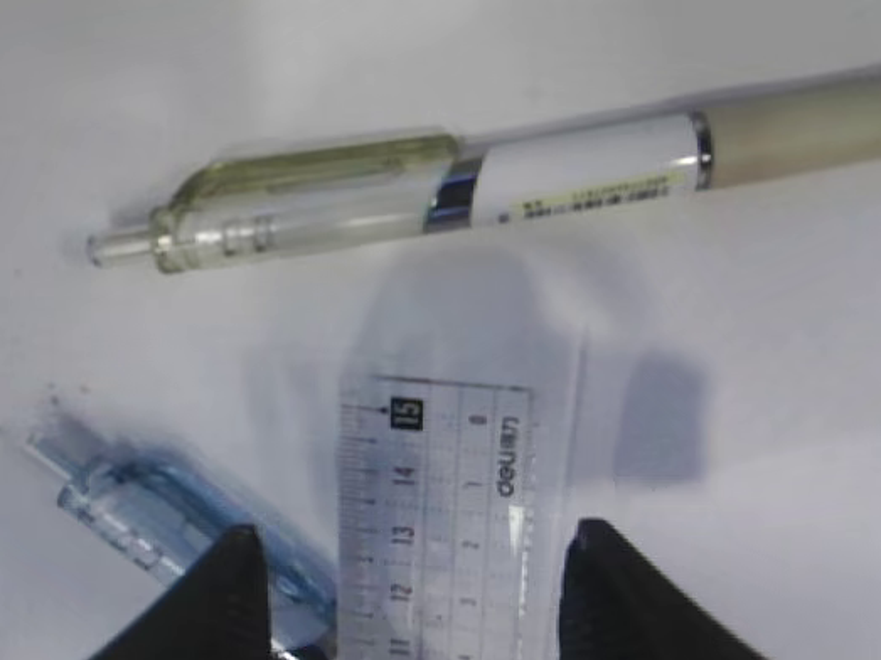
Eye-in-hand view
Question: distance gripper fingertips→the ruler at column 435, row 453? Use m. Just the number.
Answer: 0.014

